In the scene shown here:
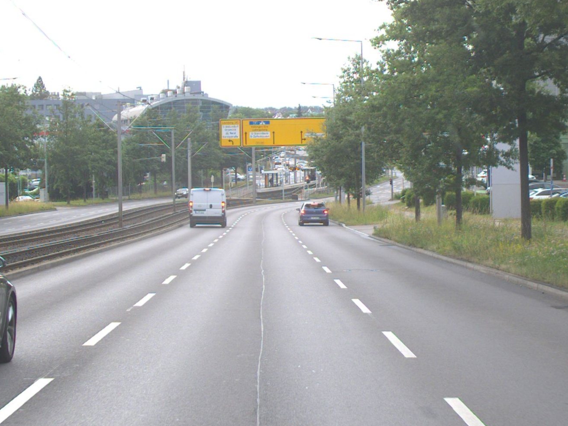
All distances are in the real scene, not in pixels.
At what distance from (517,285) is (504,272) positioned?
3.96m

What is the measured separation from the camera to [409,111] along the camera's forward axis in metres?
49.0

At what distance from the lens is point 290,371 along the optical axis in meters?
13.4

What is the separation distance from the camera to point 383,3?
36.6 m

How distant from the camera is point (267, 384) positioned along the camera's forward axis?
12456mm

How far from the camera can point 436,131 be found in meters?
55.0

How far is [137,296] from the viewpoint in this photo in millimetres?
23689

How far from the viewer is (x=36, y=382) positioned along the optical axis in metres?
12.5

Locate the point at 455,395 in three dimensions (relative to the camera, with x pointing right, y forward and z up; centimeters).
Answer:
(137, 1186, -145)

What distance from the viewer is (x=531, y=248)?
107ft

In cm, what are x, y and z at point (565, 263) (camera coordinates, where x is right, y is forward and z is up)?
(528, 2781, -93)

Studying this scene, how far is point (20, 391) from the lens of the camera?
11.8m

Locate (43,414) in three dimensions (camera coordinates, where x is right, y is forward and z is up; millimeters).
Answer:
(-1741, 10718, -1443)
